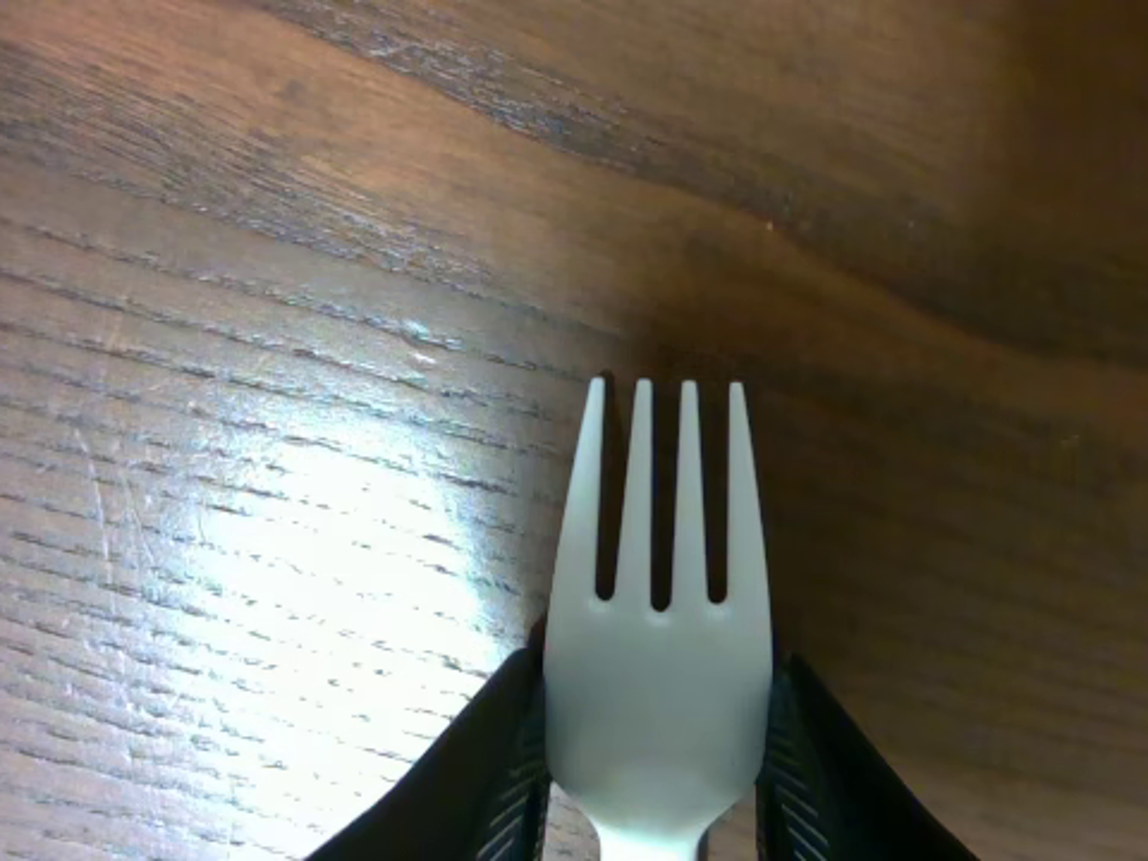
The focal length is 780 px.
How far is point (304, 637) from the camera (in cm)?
9.6
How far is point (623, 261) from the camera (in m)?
0.09
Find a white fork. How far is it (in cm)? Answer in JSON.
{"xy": [654, 673], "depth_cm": 8.5}
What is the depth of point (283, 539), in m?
0.09
